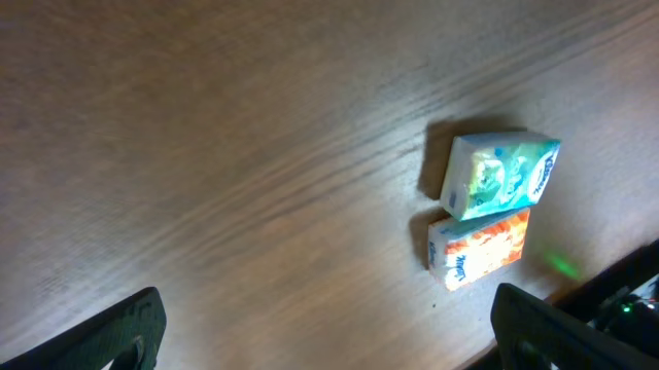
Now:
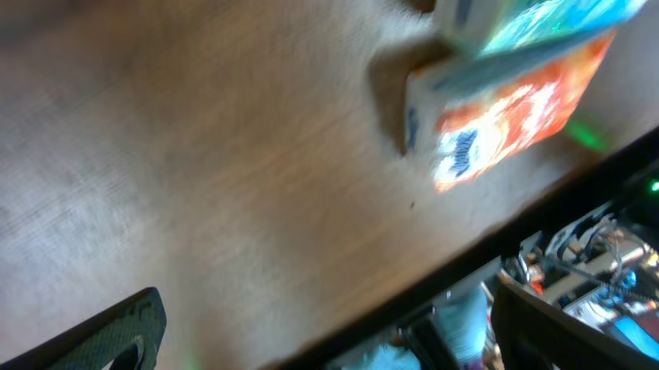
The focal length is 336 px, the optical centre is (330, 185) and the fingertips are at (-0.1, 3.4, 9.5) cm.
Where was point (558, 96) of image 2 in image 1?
[508, 239]
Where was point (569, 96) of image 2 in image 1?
[516, 239]
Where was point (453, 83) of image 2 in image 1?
[451, 231]
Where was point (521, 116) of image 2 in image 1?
[490, 249]
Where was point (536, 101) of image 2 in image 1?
[497, 241]
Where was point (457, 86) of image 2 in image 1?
[453, 232]
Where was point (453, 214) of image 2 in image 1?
[464, 317]
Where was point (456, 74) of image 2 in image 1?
[452, 226]
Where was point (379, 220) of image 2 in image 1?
[411, 314]
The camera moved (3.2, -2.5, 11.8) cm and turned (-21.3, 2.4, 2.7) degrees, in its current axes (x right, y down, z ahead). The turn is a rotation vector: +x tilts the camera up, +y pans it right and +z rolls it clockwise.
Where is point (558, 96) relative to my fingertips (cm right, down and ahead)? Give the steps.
Match in image 1: (508, 239)
Lens distortion: small
Without the rotation = (508, 239) rotated by (21.3, -2.4, -2.7) degrees = (492, 105)
Disparity in x = 492 - 558 = -66 px
Pixels from centre = 492 - 330 = 162 px
Depth = (focal length * move right - pixels from centre * move ahead) / disparity = (336 * 3.2 - 162 * 11.8) / (-66) = (1075.2 - 1911.6) / (-66) = -836.4 / (-66) = 12.7 cm
Right of the camera: about 8.8 cm
Down from the camera: about -3.4 cm
From the fingertips = (right, down, depth) - fingertips = (8.8, -3.4, 12.7) - (-0.1, 3.4, 9.5) = (8.9, -6.8, 3.2) cm
Is that point where the fingertips would close? no
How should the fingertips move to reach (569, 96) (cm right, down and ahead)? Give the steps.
Match in image 1: (516, 239)
Lens distortion: small
Without the rotation = (516, 239) rotated by (21.3, -2.4, -2.7) degrees = (500, 104)
Disparity in x = 500 - 569 = -69 px
Pixels from centre = 500 - 330 = 170 px
Depth = (focal length * move right - pixels from centre * move ahead) / disparity = (336 * 3.2 - 170 * 11.8) / (-69) = (1075.2 - 2006) / (-69) = -930.8 / (-69) = 13.5 cm
Right of the camera: about 9.8 cm
Down from the camera: about -3.7 cm
From the fingertips = (right, down, depth) - fingertips = (9.8, -3.7, 13.5) - (-0.1, 3.4, 9.5) = (9.9, -7.1, 4.0) cm
Is that point where the fingertips would close? no
